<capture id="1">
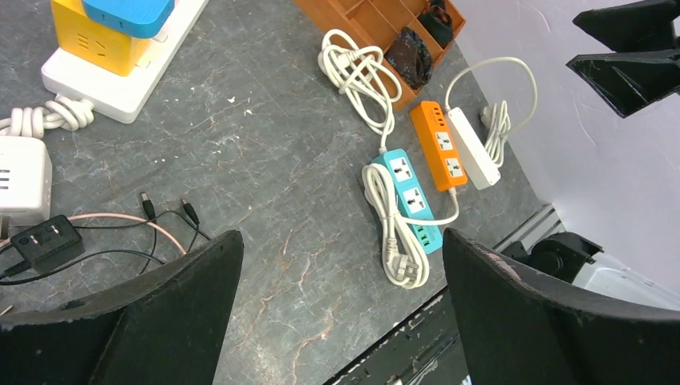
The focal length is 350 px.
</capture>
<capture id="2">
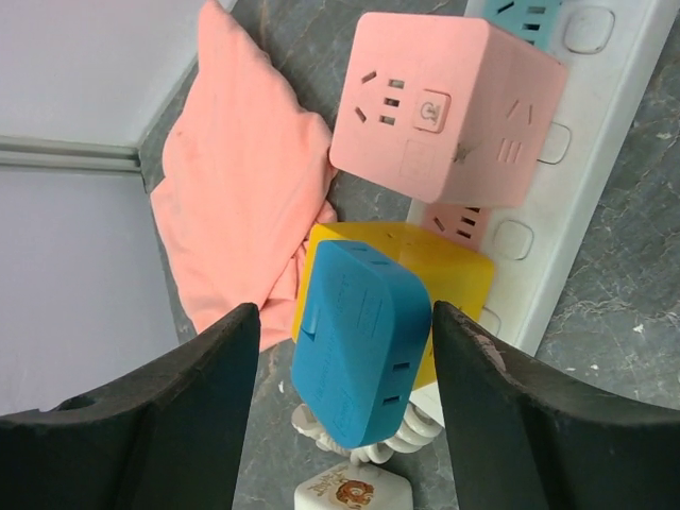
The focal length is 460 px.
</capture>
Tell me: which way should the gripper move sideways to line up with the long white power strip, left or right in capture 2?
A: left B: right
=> B: right
